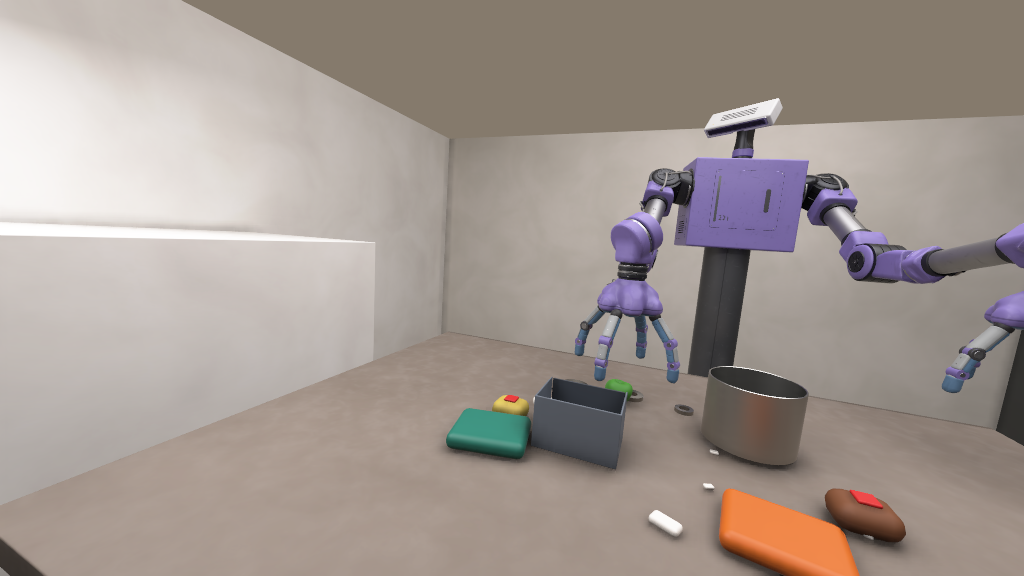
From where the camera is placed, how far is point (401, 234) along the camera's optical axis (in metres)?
2.38

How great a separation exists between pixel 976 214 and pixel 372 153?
302.7cm

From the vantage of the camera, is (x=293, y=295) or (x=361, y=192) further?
(x=361, y=192)

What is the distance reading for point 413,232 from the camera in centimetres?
249.0

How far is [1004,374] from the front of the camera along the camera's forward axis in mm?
1777

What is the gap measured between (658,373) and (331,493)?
849 mm

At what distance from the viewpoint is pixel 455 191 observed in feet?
9.14

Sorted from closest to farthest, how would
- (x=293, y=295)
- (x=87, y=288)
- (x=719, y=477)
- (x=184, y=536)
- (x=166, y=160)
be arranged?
1. (x=184, y=536)
2. (x=719, y=477)
3. (x=87, y=288)
4. (x=293, y=295)
5. (x=166, y=160)

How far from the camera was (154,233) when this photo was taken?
890 millimetres

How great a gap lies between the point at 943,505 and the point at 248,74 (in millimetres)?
2202

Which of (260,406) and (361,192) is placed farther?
(361,192)

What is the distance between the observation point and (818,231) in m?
1.99

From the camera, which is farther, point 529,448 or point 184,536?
point 529,448

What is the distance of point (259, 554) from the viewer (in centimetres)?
38.9

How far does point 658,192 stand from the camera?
4.208ft

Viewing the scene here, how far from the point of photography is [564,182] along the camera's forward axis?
247.4cm

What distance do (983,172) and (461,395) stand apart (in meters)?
2.62

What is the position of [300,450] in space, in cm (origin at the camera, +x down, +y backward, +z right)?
(25.1, -57.3, -32.7)

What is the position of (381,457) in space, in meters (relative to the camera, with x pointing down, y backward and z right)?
(0.260, -0.569, -0.200)

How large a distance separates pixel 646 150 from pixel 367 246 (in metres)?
1.80

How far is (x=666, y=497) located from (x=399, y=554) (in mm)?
360

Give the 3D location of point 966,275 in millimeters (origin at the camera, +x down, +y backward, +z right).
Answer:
(-60, -1793, 2198)

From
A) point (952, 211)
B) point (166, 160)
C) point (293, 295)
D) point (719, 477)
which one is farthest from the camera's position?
point (952, 211)
